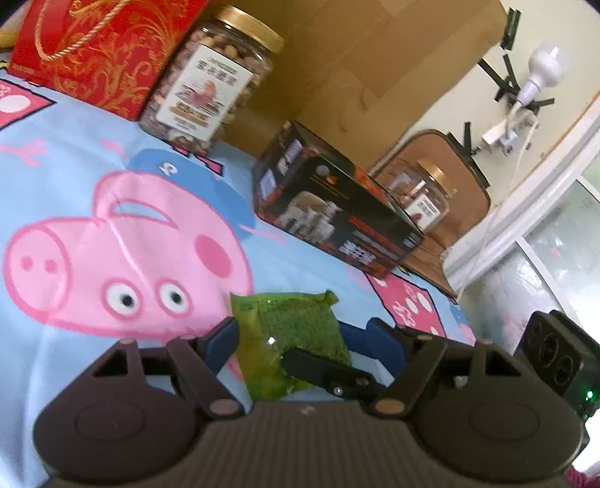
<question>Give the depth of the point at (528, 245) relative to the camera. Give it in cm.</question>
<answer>Roughly 57.0cm</answer>
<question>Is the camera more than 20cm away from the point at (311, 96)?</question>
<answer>Yes</answer>
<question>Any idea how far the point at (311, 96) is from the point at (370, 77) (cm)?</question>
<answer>Roughly 10.3cm</answer>
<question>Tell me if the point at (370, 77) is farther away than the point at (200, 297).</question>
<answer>Yes</answer>
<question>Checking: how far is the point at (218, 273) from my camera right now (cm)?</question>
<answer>Roughly 18.0cm</answer>
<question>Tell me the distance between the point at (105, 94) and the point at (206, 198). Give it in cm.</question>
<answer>Roughly 17.1cm</answer>
